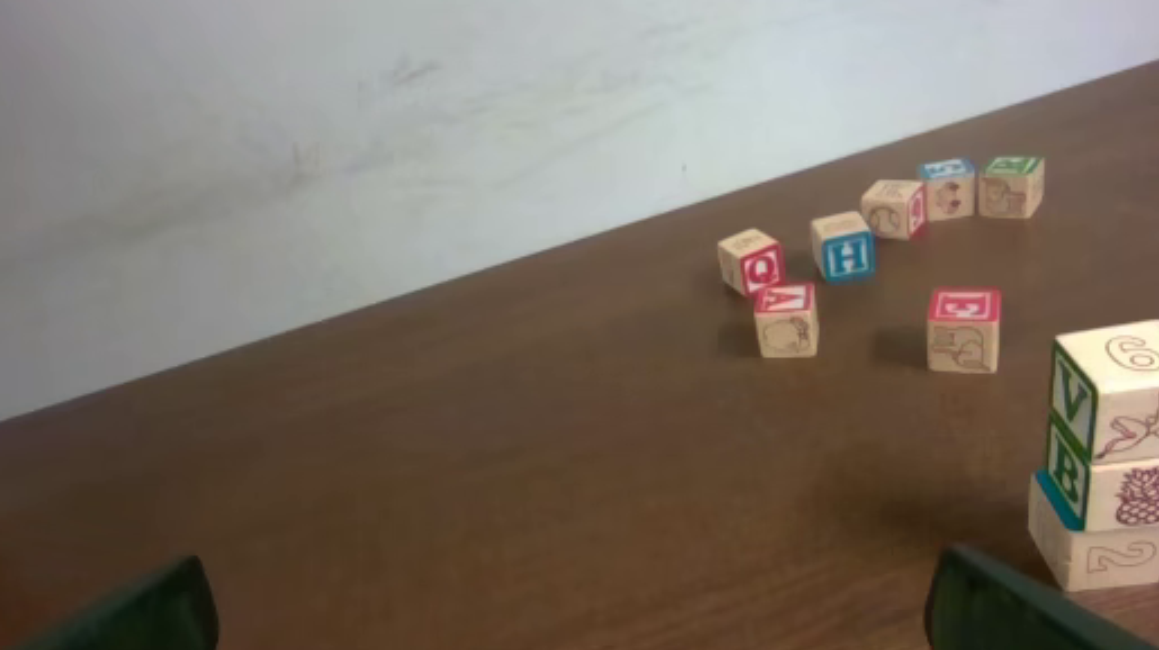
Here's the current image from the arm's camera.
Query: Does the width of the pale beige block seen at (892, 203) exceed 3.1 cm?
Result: yep
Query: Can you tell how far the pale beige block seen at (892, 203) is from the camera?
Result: 47 cm
